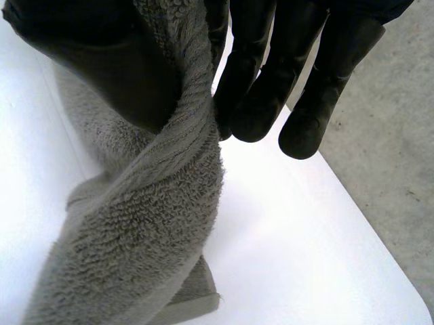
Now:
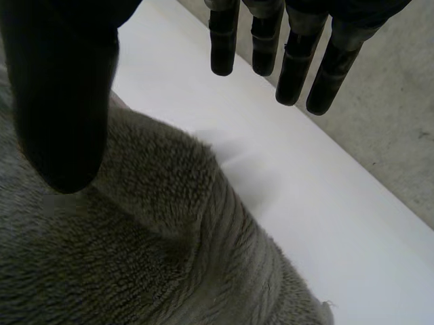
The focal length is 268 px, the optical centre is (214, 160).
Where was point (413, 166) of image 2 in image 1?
[396, 215]
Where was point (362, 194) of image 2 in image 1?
[345, 229]
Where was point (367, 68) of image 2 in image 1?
[375, 128]
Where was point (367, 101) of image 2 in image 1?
[370, 155]
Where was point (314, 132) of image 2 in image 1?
[322, 170]
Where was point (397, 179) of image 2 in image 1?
[382, 222]
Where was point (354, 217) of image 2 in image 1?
[329, 245]
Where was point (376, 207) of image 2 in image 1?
[353, 241]
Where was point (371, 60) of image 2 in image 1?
[380, 123]
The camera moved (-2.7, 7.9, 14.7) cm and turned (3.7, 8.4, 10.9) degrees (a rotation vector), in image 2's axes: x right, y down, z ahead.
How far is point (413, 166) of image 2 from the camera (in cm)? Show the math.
In image 1: (396, 215)
Lens distortion: small
Corrected for the turn = (396, 215) rotated by (-3.7, -8.4, -10.9) degrees = (353, 198)
Disparity in x = 353 - 413 = -60 px
Pixels from centre = 353 - 214 = 139 px
Depth = (focal length * move right - pixels from centre * move ahead) / disparity = (268 * (-2.7) - 139 * 14.7) / (-60) = (-723.6 - 2043.3) / (-60) = -2766.9 / (-60) = 46.1 cm
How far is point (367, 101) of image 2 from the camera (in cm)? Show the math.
In image 1: (370, 155)
Lens distortion: small
Corrected for the turn = (370, 155) rotated by (-3.7, -8.4, -10.9) degrees = (319, 148)
Disparity in x = 319 - 367 = -48 px
Pixels from centre = 319 - 214 = 105 px
Depth = (focal length * move right - pixels from centre * move ahead) / disparity = (268 * (-2.7) - 105 * 14.7) / (-48) = (-723.6 - 1543.5) / (-48) = -2267.1 / (-48) = 47.2 cm
